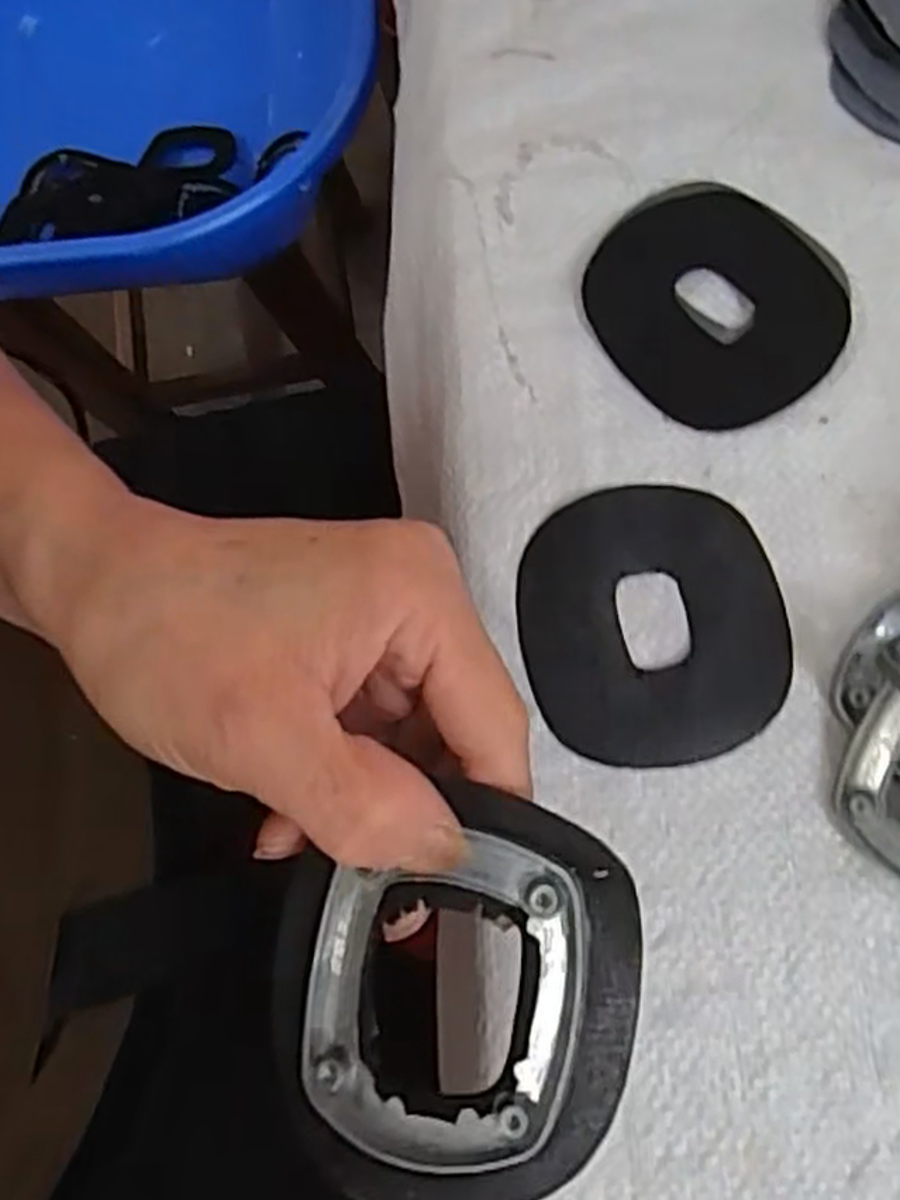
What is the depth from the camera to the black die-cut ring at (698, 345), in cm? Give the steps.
Opposite edges: (625, 213), (806, 394)
True size parallel to the image plane: about 8.5 cm
Size in pixels = sqrt((806 - 625)^2 + (394 - 213)^2) = 256 px
Focal length: about 940 px
Depth = focal length * true size / size in pixels = 940 * 8.5 / 256 = 31.2 cm
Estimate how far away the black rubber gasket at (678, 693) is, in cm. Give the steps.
Opposite edges: (654, 484), (654, 770)
True size parallel to the image plane: about 8.4 cm
Size in pixels = 770 - 484 = 286 px
Depth = focal length * true size / size in pixels = 940 * 8.4 / 286 = 27.6 cm
